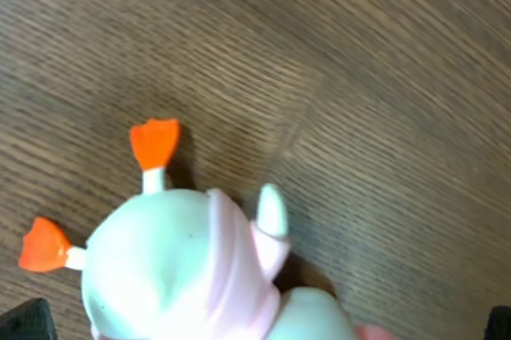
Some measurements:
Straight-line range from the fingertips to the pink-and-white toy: 0.027 m.
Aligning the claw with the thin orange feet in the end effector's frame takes 0.038 m left and 0.019 m up.
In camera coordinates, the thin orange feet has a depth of 0.138 m.
